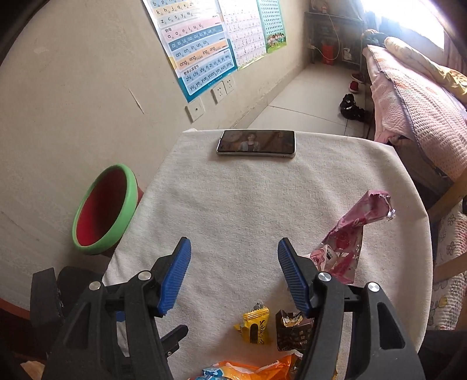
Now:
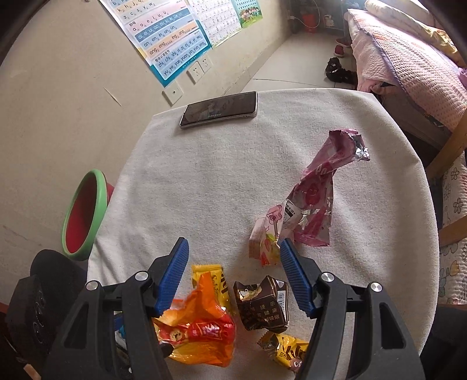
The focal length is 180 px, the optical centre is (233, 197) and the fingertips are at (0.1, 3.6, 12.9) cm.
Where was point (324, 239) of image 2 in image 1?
[349, 277]
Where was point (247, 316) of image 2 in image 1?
[283, 339]
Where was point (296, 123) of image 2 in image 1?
[330, 170]
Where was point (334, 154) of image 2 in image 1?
[369, 211]
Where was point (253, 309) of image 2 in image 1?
[292, 334]
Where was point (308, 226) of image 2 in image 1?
[338, 266]
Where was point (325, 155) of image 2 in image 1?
[360, 210]
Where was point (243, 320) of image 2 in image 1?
[278, 343]
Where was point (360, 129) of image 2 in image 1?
[382, 183]
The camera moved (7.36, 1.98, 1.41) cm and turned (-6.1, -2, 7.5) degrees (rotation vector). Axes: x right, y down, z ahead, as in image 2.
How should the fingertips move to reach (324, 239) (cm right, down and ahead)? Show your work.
Same point in image 1: (349, 277)
Lens distortion: too large to triangulate
Depth ~ 17.0 cm
Right of the camera ~ 9.6 cm
Down from the camera ~ 4.4 cm
From the fingertips = (right, down, depth) - fingertips = (9.6, 4.4, 17.0) - (0.1, 3.6, 12.9) = (9.5, 0.8, 4.1) cm
Would closing now pinch that exact spot? no
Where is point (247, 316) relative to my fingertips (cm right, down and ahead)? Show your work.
Same point in image 1: (283, 339)
Lens distortion: too large to triangulate
Depth ~ 15.2 cm
Right of the camera ~ 1.4 cm
Down from the camera ~ 12.0 cm
From the fingertips = (right, down, depth) - fingertips = (1.4, 12.0, 15.2) - (0.1, 3.6, 12.9) = (1.3, 8.4, 2.3) cm
Would closing now pinch that exact spot? no
